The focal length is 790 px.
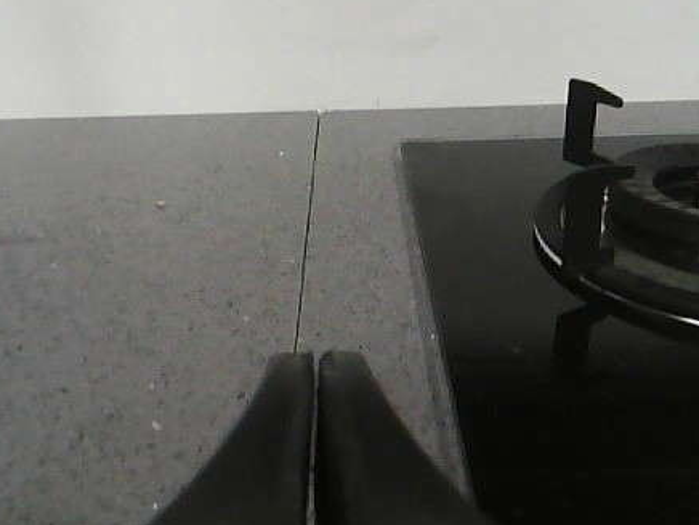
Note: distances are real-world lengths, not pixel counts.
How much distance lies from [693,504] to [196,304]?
0.701ft

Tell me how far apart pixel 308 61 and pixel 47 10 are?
0.207 m

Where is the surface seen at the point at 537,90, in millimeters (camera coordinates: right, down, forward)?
(150, -137, 628)

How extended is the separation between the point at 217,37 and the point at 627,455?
18.23 inches

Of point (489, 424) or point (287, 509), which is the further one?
point (489, 424)

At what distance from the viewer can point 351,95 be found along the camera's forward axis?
63.0 cm

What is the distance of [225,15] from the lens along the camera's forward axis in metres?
0.603

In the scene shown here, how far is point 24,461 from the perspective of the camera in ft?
0.887

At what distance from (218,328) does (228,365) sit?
3.0 centimetres

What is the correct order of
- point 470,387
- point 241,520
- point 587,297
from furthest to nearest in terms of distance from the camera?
point 587,297
point 470,387
point 241,520

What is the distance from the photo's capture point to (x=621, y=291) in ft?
1.117

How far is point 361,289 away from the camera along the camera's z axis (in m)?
0.370

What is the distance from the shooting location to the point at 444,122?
596mm

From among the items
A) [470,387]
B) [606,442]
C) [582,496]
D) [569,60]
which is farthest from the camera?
[569,60]

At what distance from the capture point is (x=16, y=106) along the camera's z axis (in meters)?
0.633

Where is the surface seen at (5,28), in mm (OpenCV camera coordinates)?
(-270, -184, 605)

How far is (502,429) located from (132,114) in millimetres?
465

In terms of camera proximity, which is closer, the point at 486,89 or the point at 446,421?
the point at 446,421

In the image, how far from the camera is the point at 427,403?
0.293m

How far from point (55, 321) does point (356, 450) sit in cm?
29.2

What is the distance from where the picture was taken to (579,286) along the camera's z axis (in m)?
0.353

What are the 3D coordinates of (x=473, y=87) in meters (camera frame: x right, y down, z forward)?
(0.100, -0.140, 0.627)

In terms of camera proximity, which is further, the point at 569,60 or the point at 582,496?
the point at 569,60
